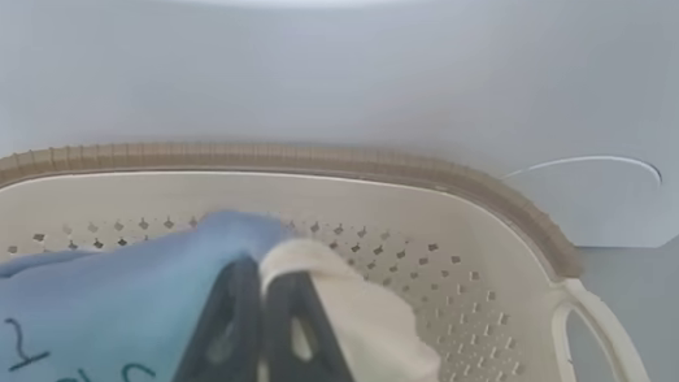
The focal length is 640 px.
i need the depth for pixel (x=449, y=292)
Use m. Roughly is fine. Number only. 0.31
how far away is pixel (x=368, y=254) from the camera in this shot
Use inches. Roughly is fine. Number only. 12
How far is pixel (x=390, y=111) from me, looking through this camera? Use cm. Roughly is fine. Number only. 25
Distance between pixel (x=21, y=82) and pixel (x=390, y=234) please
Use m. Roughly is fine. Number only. 0.17
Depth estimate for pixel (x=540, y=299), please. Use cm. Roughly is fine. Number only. 27
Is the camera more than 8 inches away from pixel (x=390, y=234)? yep
